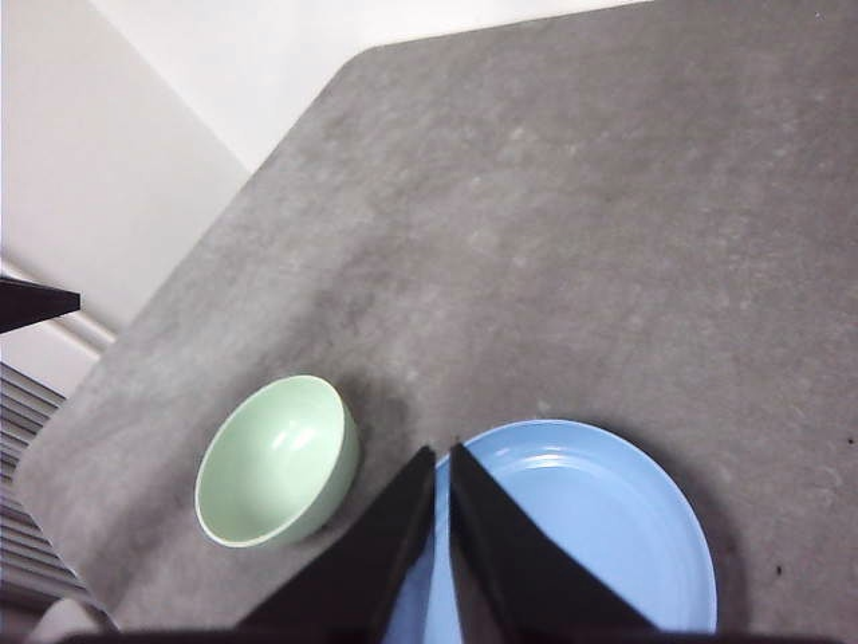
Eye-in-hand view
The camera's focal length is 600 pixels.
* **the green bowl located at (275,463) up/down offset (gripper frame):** 8.8 inches down
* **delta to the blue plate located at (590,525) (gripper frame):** 3.5 inches to the right, then 6.9 inches down, then 7.5 inches forward
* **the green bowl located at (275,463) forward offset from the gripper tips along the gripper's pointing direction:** 12.9 inches
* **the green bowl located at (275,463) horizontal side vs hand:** left
